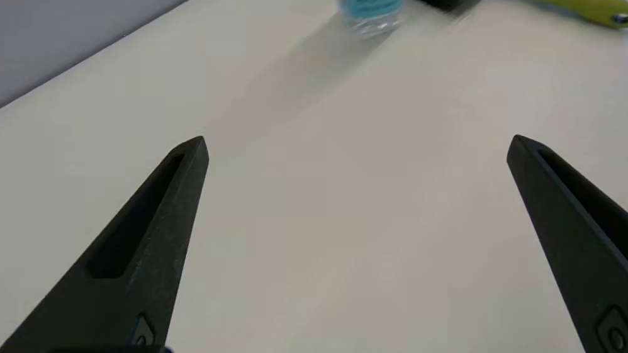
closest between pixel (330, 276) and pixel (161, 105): Pixel (330, 276)
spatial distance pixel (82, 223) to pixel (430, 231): 0.255 metres
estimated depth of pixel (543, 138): 0.319 metres
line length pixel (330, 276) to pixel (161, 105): 0.219 metres
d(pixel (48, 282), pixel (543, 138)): 0.384 metres
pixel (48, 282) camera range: 0.286 metres
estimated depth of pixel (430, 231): 0.285 metres
